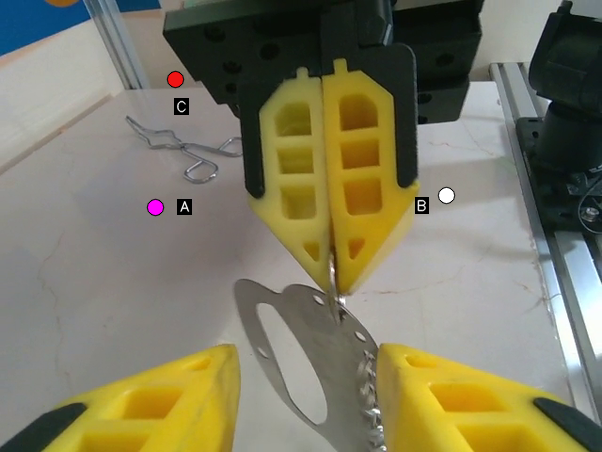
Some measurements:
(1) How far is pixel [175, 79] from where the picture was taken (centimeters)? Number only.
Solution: 80.8
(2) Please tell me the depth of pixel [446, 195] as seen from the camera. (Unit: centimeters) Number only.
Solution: 37.9
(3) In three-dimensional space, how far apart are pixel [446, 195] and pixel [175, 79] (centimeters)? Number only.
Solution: 67.0
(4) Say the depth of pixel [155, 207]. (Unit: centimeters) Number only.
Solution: 43.5
